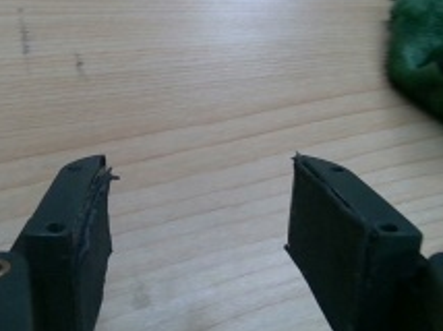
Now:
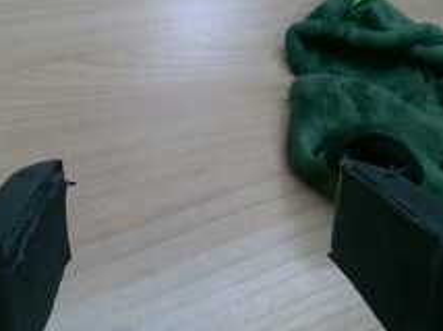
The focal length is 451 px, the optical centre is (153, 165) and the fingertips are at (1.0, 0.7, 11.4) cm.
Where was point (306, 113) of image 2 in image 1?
[411, 30]
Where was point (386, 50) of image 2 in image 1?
out of view
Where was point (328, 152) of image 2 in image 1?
[439, 62]
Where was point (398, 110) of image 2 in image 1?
out of view
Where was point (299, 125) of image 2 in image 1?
[403, 40]
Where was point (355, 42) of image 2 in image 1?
out of view
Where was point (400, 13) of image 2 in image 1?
out of view
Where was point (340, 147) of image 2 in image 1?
out of view
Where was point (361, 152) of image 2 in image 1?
out of view
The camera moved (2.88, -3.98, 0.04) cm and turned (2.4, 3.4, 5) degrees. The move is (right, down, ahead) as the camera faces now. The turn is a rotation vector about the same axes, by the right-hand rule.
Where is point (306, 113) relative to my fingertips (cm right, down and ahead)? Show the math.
Match in image 1: (411, 30)
Lens distortion: small
With the camera's turn undone = (411, 30) rotated by (-2.4, -3.4, -5) degrees = (363, 34)
Shift in y = 34 - 113 = -79 px
Pixels from centre = 34 - 165 = -131 px
Depth = (focal length × move down - pixels from centre × move ahead) / shift = (451 × (-3.98) - (-131) × 0.04) / (-79) = (-1794.98 - (-5.24)) / (-79) = -1789.74 / (-79) = 22.7 cm
Right of the camera = (x - centre x) × depth / focal length = (306 - 153) × 22.7 / 451 = 7.7 cm
Down from the camera = (y - centre y) × depth / focal length = (113 - 165) × 22.7 / 451 = -2.6 cm
From the fingertips = (right, down, depth) - fingertips = (7.7, -2.6, 22.7) - (1.0, 0.7, 11.4) = (6.7, -3.3, 11.3) cm
Between the fingers? no
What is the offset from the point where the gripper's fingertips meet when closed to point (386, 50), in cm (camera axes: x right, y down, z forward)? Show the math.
Match in image 1: out of view, so can't triangulate
Depth by eye ≈ 26.3 cm
Right of the camera = (x - centre x) × depth / focal length = (386 - 153) × 26.3 / 451 = 13.6 cm
Down from the camera = (y - centre y) × depth / focal length = (50 - 165) × 26.3 / 451 = -6.7 cm
From the fingertips = (right, down, depth) - fingertips = (13.6, -6.7, 26.3) - (1.0, 0.7, 11.4) = (12.6, -7.4, 14.9) cm
Between the fingers? no
